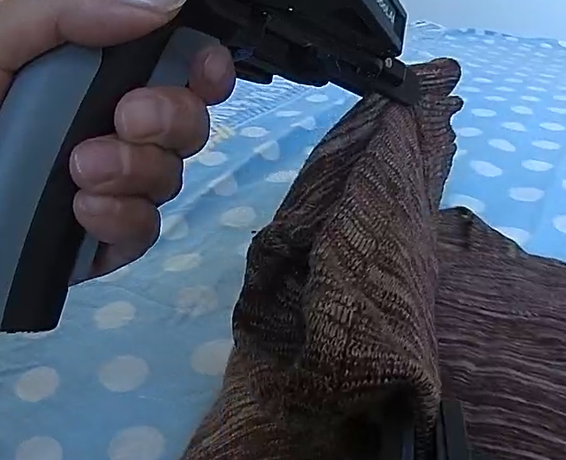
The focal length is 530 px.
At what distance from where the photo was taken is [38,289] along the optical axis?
127 mm

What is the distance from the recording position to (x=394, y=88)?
22.6cm

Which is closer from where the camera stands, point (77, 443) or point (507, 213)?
point (77, 443)

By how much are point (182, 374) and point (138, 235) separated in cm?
15.2

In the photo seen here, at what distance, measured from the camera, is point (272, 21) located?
0.514 feet

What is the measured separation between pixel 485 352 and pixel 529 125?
0.412 meters

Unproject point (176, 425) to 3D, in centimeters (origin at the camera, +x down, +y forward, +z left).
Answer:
(9.3, 24.4, 5.6)

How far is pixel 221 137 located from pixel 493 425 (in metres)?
0.434

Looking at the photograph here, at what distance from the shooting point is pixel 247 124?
1.973ft

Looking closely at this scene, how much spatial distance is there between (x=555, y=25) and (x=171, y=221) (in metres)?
1.921

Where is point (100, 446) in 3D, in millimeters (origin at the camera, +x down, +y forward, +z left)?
(100, 233, 94)

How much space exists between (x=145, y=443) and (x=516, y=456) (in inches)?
6.73

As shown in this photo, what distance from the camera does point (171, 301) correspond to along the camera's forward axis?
1.103 feet

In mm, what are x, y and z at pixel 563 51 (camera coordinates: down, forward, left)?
(-414, 1004, -594)

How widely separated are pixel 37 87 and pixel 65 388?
0.199 m

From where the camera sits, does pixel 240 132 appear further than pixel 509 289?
Yes

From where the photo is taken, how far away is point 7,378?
0.277m

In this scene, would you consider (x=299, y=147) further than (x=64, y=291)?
Yes

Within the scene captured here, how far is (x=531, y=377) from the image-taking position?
0.228 m

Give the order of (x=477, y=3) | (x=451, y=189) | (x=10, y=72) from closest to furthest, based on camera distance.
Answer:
(x=10, y=72)
(x=451, y=189)
(x=477, y=3)

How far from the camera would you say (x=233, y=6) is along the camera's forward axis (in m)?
0.141

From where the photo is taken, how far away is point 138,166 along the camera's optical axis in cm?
13.7

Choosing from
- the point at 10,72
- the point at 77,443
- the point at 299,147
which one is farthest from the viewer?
the point at 299,147
